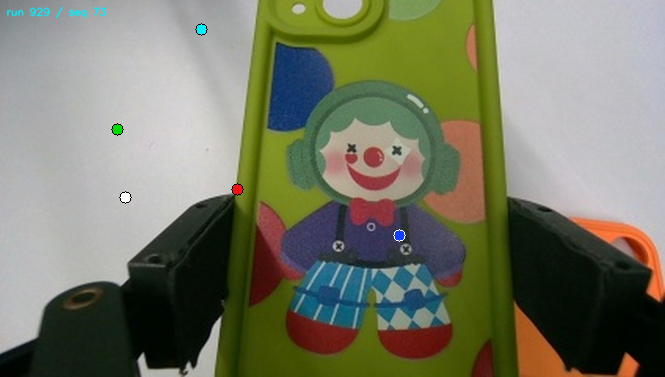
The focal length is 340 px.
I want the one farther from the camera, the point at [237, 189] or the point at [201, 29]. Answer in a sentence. Of the point at [237, 189] and the point at [201, 29], the one farther from the camera is the point at [201, 29].
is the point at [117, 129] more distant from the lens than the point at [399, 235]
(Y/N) Y
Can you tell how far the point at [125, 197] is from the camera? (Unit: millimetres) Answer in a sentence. As far as I can tell, the point at [125, 197] is 187mm from the camera.
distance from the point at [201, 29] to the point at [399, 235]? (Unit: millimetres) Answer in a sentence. A string stretched from the point at [201, 29] to the point at [399, 235] would measure 211mm.
